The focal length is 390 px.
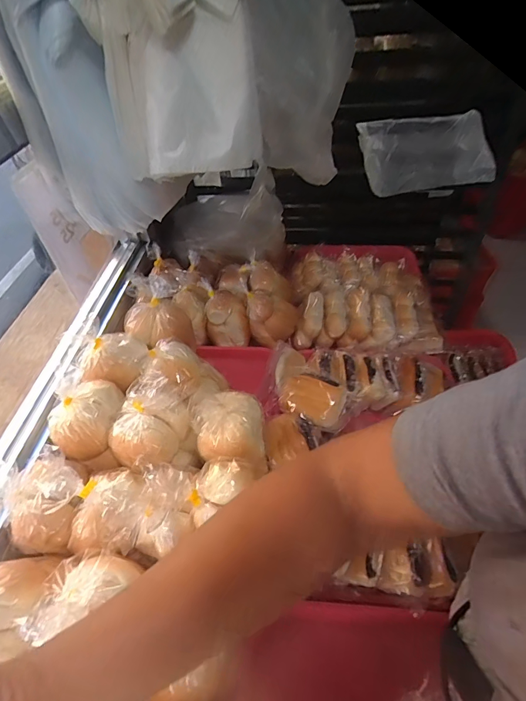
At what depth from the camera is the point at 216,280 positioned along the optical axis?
79.9cm

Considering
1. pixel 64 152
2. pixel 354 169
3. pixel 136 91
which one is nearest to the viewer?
pixel 136 91

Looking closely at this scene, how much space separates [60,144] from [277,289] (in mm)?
439

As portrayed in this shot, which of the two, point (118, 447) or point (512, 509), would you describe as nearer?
point (512, 509)

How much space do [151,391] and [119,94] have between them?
0.351 m

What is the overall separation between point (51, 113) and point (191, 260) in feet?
1.215

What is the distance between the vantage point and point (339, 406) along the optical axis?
1.962 ft

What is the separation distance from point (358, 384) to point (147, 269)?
50.8 centimetres

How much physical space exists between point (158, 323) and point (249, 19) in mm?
418

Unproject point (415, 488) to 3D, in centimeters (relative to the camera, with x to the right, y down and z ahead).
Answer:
(9.0, 8.1, 23.0)

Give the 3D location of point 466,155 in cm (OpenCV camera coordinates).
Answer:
(40.1, -38.3, 77.0)

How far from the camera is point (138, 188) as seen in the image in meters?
0.542

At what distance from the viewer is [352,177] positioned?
1114 mm

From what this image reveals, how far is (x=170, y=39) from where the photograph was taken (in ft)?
1.297

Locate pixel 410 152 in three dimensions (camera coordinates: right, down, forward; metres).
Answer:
(0.305, -0.411, 0.811)

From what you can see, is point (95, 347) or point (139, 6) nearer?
point (139, 6)

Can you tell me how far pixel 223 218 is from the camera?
0.883m

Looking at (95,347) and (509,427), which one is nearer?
(509,427)

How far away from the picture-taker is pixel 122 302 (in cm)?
74.4

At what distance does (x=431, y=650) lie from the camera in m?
0.425

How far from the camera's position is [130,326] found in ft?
2.146

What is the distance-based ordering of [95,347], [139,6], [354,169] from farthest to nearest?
[354,169], [95,347], [139,6]
